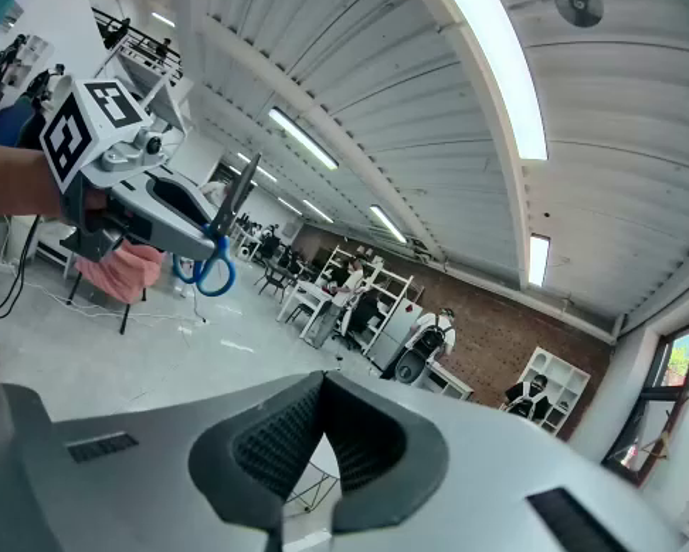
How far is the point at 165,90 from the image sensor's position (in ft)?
3.797

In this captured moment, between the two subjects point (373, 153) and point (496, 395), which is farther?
point (496, 395)

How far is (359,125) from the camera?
2402 mm

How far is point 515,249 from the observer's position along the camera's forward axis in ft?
9.512

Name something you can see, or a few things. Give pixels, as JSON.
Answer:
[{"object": "scissors", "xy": [207, 273]}]

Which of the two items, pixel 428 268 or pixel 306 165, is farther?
pixel 428 268

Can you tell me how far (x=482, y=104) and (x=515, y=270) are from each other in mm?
3284

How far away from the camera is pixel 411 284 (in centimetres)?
503.9

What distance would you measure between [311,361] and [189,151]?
6.037m

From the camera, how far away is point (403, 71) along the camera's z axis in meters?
1.369

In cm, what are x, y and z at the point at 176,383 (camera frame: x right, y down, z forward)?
(-121.8, 82.2, 122.3)

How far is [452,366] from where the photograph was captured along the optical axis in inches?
159.25

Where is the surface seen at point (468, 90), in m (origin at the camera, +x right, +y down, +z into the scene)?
(1.019, -1.440, 1.230)

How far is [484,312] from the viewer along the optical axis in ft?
13.243

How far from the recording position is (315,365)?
9.836 ft

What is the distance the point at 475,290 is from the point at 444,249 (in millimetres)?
1145

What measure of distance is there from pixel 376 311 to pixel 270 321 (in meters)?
2.518

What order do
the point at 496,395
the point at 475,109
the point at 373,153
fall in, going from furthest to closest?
the point at 496,395 > the point at 373,153 > the point at 475,109
